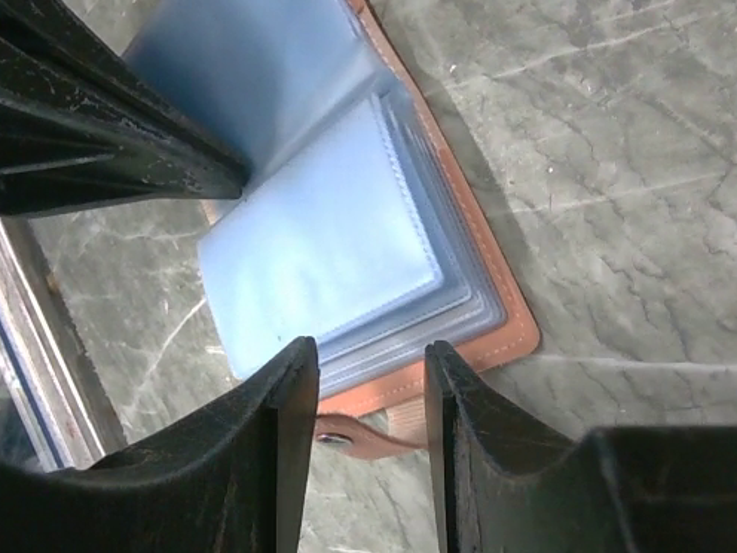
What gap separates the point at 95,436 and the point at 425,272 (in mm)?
277

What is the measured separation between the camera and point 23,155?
6.70 inches

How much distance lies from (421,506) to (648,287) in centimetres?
10.5

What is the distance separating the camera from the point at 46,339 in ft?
1.155

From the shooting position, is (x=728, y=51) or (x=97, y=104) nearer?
(x=728, y=51)

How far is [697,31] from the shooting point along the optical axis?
0.115m

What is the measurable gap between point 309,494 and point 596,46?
18.3 centimetres

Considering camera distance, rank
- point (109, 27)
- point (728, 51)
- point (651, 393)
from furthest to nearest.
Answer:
point (109, 27), point (651, 393), point (728, 51)

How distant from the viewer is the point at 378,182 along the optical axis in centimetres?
15.1

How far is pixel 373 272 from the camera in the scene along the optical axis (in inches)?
6.08

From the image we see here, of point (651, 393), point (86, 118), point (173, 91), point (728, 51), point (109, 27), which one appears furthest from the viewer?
point (109, 27)

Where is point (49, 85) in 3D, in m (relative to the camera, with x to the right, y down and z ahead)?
(-0.081, -0.049, 0.151)

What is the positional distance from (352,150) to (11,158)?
3.90 inches

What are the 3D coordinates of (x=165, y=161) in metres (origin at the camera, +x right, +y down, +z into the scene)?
(-0.061, -0.035, 0.178)

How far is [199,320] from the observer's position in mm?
248

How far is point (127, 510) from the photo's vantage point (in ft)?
0.159

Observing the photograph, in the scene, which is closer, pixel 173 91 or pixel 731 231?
pixel 731 231

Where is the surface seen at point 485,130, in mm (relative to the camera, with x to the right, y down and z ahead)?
(30, -38, 149)

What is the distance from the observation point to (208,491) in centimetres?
6.9

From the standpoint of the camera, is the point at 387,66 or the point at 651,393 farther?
the point at 387,66

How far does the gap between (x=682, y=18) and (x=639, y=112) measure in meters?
0.020

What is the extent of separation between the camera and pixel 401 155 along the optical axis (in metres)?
0.148

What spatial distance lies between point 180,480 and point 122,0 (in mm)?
228
